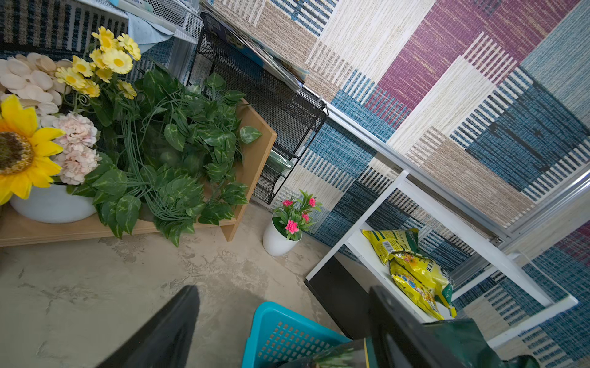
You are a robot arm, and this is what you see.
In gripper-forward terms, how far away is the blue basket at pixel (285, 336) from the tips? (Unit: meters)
0.134 m
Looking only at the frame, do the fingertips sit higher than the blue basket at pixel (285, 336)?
yes
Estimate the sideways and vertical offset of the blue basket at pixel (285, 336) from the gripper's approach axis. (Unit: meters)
right 0.001 m, down 0.288 m
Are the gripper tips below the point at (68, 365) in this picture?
no
